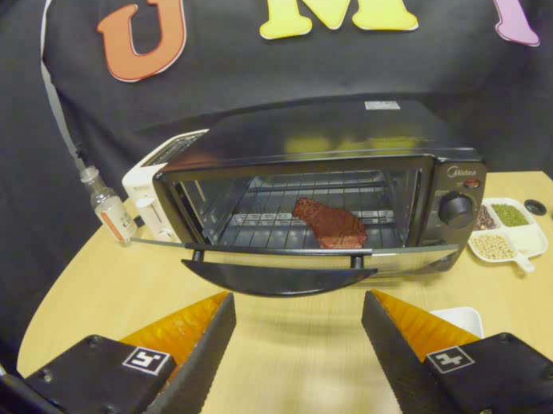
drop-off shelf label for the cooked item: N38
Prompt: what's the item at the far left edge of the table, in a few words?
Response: small clear bottle with white label

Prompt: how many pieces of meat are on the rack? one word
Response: One

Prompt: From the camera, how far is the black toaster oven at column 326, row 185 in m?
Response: 0.433

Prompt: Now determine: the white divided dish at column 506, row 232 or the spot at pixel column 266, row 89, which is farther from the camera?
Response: spot at pixel column 266, row 89

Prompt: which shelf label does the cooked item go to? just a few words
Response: shelf N38

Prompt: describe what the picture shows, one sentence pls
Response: A gripper faces an open black toaster oven with a piece of brown meat on its rack, on a pale wooden table with a bottle on the left and a divided dish of beans and grains on the right.

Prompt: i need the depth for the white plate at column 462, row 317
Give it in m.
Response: 0.188

